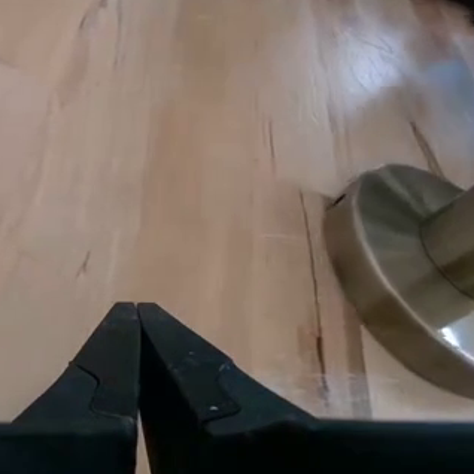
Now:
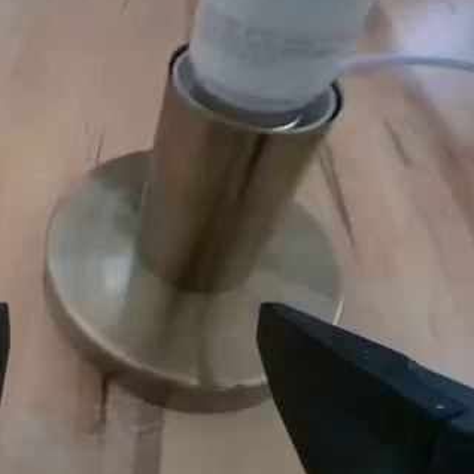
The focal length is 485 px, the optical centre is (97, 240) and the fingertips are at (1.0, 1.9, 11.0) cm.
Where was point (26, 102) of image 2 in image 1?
[199, 67]
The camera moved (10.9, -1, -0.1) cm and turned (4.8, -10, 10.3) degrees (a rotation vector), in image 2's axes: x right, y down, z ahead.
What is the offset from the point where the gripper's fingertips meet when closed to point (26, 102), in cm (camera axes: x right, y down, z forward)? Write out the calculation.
In image 1: (199, 67)
Lens distortion: small
With the camera's turn undone = (199, 67) rotated by (-4.8, 10, -10.3) degrees = (257, 81)
Disparity in x = 257 - 26 = 231 px
Pixels from centre = 257 - 97 = 160 px
Depth = (focal length × move right - pixels from centre × move ahead) / disparity = (485 × 10.9 - 160 × (-0.1)) / 231 = (5286.5 - (-16)) / 231 = 5302.5 / 231 = 23.0 cm
Right of the camera = (x - centre x) × depth / focal length = (26 - 97) × 23.0 / 485 = -3.4 cm
Down from the camera = (y - centre y) × depth / focal length = (102 - 240) × 23.0 / 485 = -6.5 cm
From the fingertips = (right, down, depth) - fingertips = (-3.4, -6.5, 23.0) - (1.0, 1.9, 11.0) = (-4.4, -8.4, 12.0) cm
Would the fingertips close on that exact spot? no
